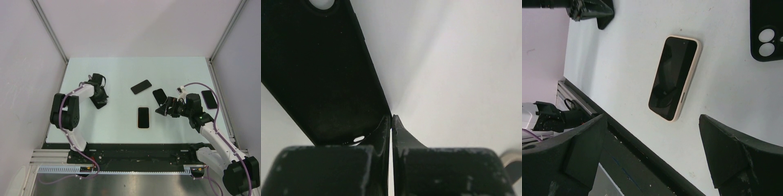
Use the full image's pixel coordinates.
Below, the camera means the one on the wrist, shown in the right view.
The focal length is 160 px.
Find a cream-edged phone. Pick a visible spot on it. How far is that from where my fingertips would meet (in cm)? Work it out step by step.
Where the fingertips would meet: pixel (653, 117), depth ≈ 14.9 cm
Cream-edged phone: pixel (675, 77), depth ≈ 28.4 cm
Forward = object depth − fingertip depth = 28.4 − 14.9 = 13.5 cm
Right of the fingertips ≈ 3.8 cm
Down from the fingertips ≈ -5.4 cm
Straight-line distance = √(forward² + right² + down²) = √(13.5² + 3.8² + (-5.4)²) = 15.0 cm
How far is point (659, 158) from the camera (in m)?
0.331
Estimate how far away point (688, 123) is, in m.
0.279
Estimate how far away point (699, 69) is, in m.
0.263
